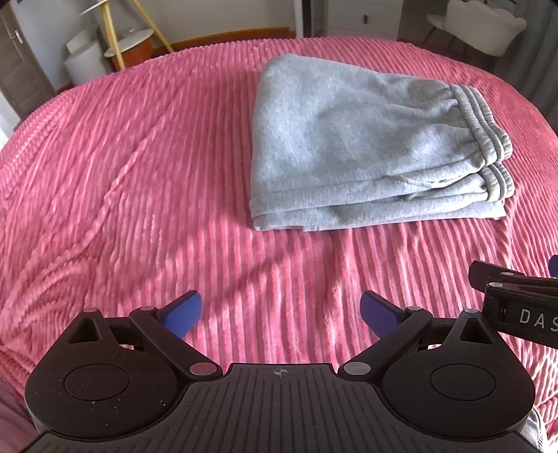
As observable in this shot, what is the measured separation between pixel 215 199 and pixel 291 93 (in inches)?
6.84

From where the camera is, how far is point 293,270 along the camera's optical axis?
288 millimetres

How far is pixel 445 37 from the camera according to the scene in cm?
100.2

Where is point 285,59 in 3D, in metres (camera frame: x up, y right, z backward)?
(0.261, 0.004, -0.332)

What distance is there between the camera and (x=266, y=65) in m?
0.340

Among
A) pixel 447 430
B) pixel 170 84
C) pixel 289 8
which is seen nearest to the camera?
pixel 447 430

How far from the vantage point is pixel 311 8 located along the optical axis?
114.8 cm

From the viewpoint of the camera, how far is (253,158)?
0.314 metres

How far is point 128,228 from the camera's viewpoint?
32.4cm

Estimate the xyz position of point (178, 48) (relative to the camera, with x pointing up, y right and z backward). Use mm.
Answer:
(1469, -820, -1586)

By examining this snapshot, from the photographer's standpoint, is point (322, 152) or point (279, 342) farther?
point (322, 152)

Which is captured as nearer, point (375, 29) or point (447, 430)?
point (447, 430)

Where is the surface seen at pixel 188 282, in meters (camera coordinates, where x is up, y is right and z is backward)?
(-0.055, -0.107, -0.286)

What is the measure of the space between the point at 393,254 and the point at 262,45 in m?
0.543

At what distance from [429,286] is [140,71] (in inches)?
29.53

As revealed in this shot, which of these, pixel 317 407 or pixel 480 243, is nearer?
pixel 317 407

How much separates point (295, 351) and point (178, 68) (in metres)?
0.599

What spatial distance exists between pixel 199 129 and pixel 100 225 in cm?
21.8

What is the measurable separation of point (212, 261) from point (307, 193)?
13.1 centimetres

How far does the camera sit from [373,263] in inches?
11.14

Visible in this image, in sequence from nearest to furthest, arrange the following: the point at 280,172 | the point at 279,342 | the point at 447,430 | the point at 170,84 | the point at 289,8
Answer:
the point at 447,430 → the point at 279,342 → the point at 280,172 → the point at 170,84 → the point at 289,8

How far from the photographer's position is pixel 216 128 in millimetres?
388

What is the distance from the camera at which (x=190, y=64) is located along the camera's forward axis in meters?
0.475
